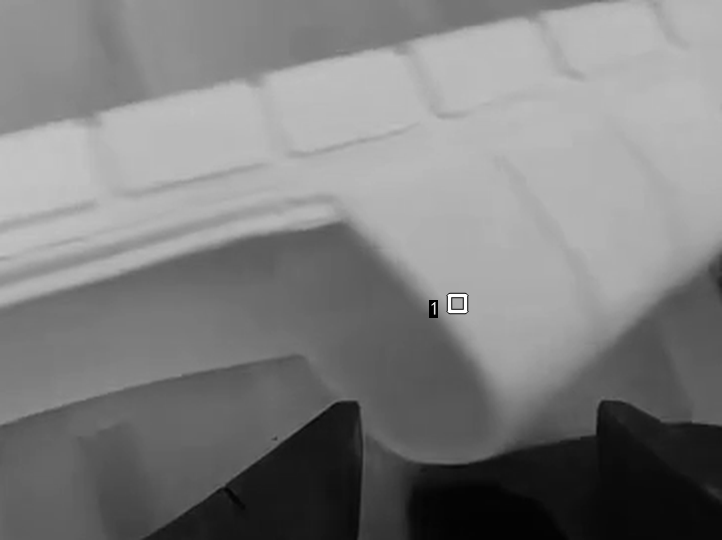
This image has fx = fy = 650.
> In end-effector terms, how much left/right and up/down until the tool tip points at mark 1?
1cm left, 2cm up.
